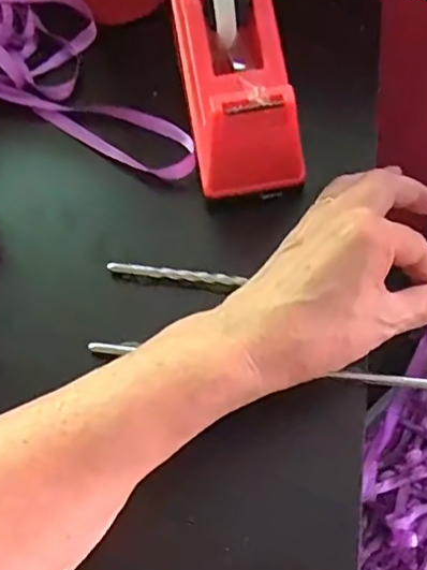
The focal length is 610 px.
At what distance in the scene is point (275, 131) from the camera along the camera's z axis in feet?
1.101

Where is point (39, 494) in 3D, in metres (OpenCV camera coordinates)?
(-0.067, 0.081, 0.235)

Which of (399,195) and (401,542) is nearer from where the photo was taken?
(399,195)

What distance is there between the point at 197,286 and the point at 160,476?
0.106 m

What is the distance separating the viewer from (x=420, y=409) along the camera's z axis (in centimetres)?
65.6

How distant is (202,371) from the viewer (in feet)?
0.838

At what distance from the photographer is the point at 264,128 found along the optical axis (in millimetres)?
332

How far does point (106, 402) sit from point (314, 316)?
0.096 m

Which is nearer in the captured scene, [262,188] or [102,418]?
[102,418]

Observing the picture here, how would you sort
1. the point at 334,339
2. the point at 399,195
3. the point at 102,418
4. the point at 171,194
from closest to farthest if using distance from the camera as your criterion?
the point at 102,418, the point at 334,339, the point at 399,195, the point at 171,194

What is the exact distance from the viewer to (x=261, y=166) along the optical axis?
13.72 inches

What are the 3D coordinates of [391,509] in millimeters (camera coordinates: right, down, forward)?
(180, 227, 601)

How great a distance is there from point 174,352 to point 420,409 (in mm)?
476

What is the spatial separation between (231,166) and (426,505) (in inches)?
16.92

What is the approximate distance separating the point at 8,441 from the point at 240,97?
0.662ft

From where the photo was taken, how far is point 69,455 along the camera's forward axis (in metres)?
0.239

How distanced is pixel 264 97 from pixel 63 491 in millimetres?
213

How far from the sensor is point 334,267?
27.4 cm

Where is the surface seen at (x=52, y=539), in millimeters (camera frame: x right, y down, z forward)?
(-63, 100, 237)

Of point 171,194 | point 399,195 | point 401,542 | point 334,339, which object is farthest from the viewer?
point 401,542

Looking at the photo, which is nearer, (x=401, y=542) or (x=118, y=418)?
(x=118, y=418)

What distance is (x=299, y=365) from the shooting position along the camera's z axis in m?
0.269

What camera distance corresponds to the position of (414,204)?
1.131 feet
